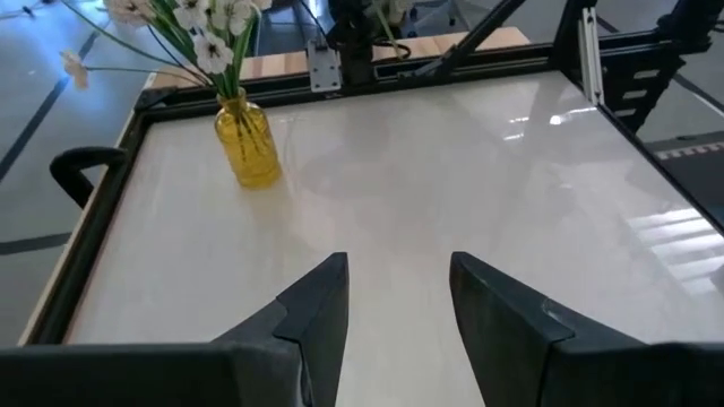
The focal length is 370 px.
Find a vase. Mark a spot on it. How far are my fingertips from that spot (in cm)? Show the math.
Where the fingertips would meet: pixel (399, 271), depth ≈ 11.0 cm
Vase: pixel (240, 124), depth ≈ 43.4 cm
Ahead = object depth - fingertip depth = 43.4 - 11.0 = 32.4 cm
Right of the fingertips ≈ -15.9 cm
Down from the fingertips ≈ -11.7 cm
Straight-line distance = sqrt(ahead^2 + right^2 + down^2) = sqrt(32.4^2 + (-15.9)^2 + (-11.7)^2) = 37.9 cm
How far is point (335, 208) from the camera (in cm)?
47.4
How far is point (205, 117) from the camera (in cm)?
62.0
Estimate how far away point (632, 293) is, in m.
0.378
